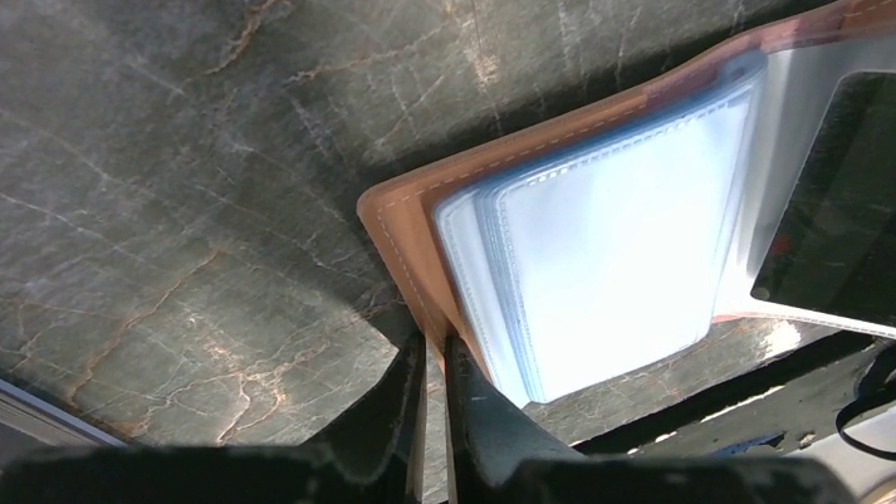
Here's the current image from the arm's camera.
Right now, the black card at (865, 262) is 10.6 centimeters from the gripper tips.
